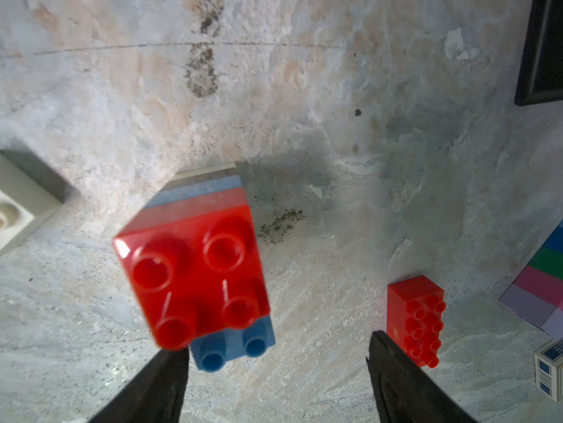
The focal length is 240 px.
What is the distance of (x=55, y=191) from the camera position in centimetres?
11.0

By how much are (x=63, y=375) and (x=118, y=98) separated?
0.502 feet

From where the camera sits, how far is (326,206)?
0.15 metres

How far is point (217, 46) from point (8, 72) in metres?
0.09

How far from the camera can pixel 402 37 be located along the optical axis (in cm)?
13.3

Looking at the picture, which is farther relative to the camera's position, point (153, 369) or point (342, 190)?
point (342, 190)

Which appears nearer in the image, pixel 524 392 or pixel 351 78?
pixel 351 78

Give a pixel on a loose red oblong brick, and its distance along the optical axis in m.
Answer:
[413, 315], 0.165 m

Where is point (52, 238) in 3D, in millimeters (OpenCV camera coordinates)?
(-115, 13, 117)

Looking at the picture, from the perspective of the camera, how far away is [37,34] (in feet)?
0.31

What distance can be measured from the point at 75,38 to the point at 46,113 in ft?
0.11

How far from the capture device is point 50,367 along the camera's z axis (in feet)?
0.44

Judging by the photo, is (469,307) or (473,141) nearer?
(473,141)

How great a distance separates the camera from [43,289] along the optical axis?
122 millimetres

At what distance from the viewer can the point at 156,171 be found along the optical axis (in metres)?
0.12

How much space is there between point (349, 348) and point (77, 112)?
223mm

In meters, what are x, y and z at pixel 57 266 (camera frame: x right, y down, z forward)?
(-0.117, 0.027, 0.121)

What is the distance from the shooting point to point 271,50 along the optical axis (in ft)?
0.39
